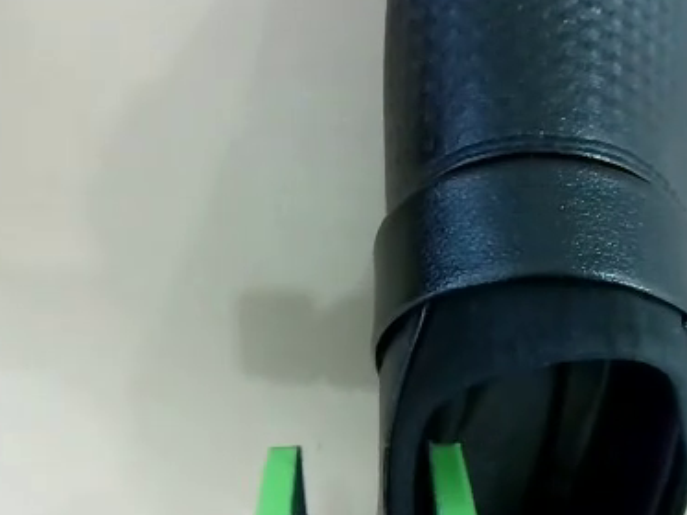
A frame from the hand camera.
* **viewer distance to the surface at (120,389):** 22.2 centimeters
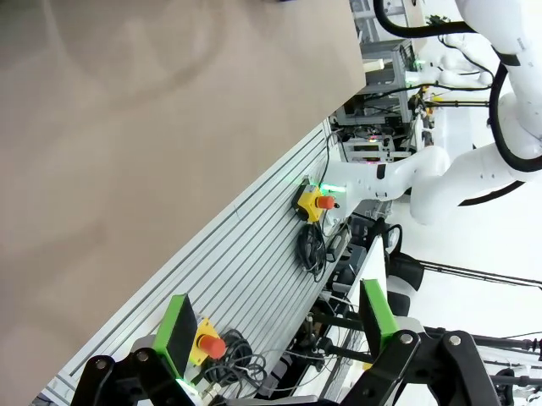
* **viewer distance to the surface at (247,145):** 47.0 centimeters
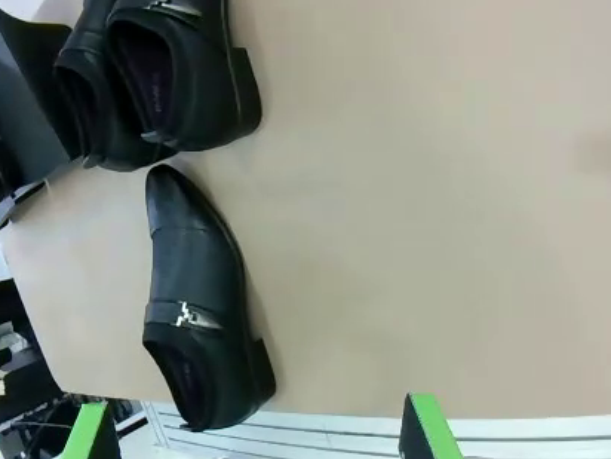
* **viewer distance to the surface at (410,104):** 37.6 centimeters
